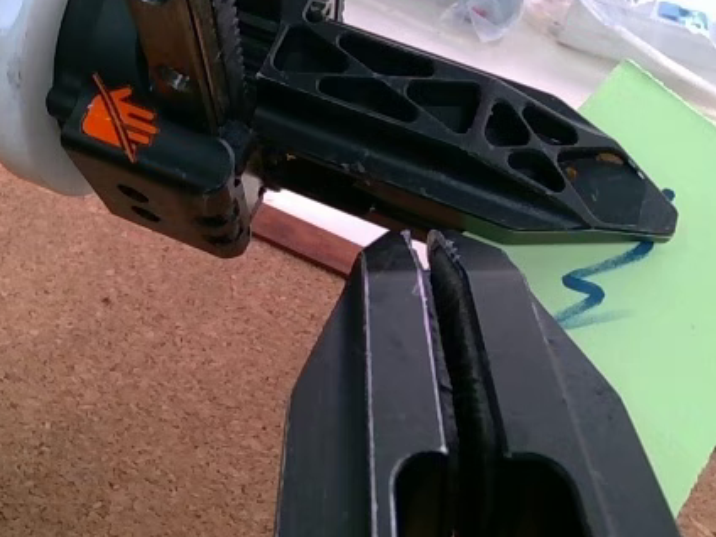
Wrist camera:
viewer distance to the point at (409, 184) (cm): 11.5
viewer distance to the point at (183, 166) (cm): 10.4
the point at (581, 301) depth estimate (cm): 12.1
the point at (260, 142) range from camera (cm): 11.6
measured distance the point at (17, 487) to the point at (17, 439) (cm): 1.4
the point at (17, 439) distance from viewpoint (cm): 18.3
depth to the point at (141, 168) (cm): 10.5
